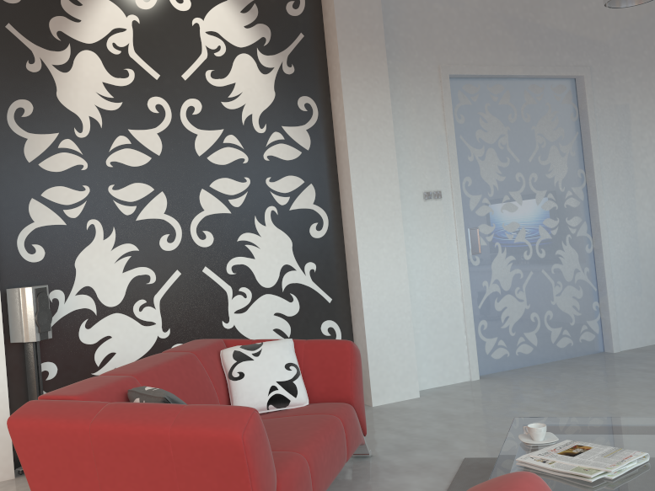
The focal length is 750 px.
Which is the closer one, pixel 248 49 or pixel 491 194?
pixel 248 49

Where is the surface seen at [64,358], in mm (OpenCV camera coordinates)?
(-1670, 716, 4742)

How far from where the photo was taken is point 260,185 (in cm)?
534

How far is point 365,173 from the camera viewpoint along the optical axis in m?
5.48

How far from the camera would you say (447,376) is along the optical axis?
595 centimetres

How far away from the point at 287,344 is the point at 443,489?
3.52 feet

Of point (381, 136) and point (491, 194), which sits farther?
point (491, 194)

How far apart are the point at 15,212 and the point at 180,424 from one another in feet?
8.81

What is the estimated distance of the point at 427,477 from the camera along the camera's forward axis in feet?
12.5

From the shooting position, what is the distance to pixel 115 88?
4.92 meters

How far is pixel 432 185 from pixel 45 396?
379 centimetres

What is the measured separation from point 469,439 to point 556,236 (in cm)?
276

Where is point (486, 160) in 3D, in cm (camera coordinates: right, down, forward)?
(134, -72, 630)

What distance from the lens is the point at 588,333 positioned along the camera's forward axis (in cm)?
670

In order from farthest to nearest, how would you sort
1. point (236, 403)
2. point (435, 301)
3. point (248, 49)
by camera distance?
point (435, 301) → point (248, 49) → point (236, 403)

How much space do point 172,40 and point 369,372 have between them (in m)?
2.73

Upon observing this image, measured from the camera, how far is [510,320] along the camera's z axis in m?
6.35

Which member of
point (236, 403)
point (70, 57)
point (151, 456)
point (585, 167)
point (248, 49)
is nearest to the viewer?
point (151, 456)

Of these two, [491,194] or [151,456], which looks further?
[491,194]

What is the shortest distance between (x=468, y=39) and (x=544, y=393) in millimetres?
2890

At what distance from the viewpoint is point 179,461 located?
2532mm

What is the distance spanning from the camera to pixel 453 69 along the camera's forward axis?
6054mm

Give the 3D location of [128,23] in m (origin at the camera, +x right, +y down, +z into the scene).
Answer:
(-1.34, -1.50, 4.97)
